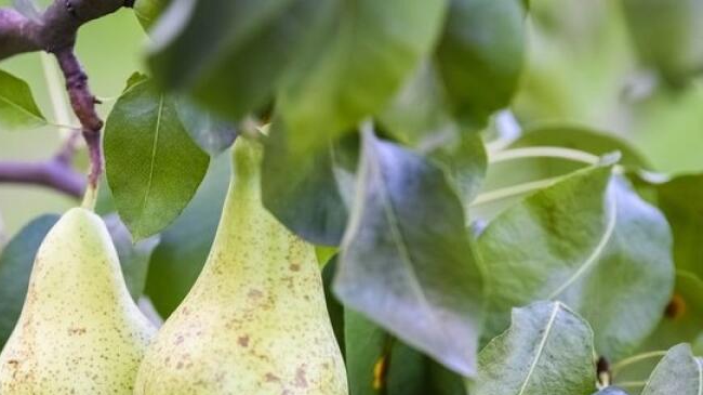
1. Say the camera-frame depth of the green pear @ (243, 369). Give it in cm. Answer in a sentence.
The camera is separated from the green pear @ (243, 369) by 68.4 centimeters.
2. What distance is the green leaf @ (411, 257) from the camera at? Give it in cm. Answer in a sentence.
Relative to the camera, the green leaf @ (411, 257) sits at a depth of 61.9 centimeters.
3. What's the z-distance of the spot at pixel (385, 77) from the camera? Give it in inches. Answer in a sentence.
From the viewpoint of this photo, the spot at pixel (385, 77) is 22.8 inches away.
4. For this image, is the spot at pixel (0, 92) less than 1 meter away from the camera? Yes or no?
yes
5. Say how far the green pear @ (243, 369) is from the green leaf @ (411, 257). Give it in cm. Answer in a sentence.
Measured point to point, the green pear @ (243, 369) and the green leaf @ (411, 257) are 8.6 centimeters apart.
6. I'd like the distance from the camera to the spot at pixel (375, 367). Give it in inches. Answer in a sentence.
The range from the camera to the spot at pixel (375, 367) is 31.6 inches.
